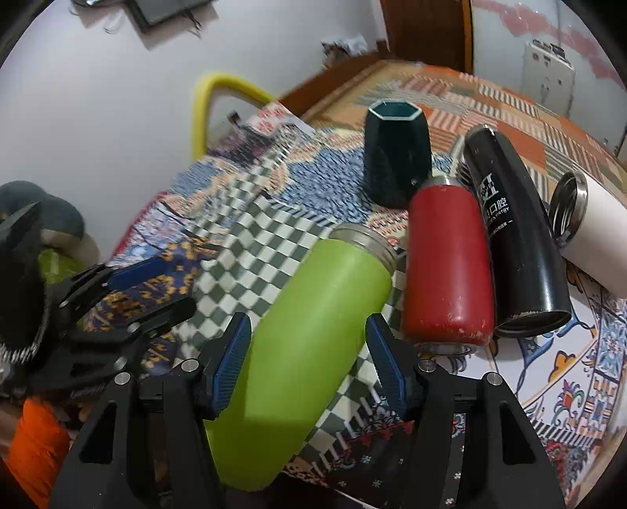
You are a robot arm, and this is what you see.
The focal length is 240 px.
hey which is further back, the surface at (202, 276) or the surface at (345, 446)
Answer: The surface at (202, 276).
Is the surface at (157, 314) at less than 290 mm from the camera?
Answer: Yep.
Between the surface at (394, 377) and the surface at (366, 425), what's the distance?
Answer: 93 mm.
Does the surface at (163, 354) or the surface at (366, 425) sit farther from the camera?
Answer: The surface at (163, 354).
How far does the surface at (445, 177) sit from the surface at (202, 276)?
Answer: 223 mm.
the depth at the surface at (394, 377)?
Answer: 75 mm.
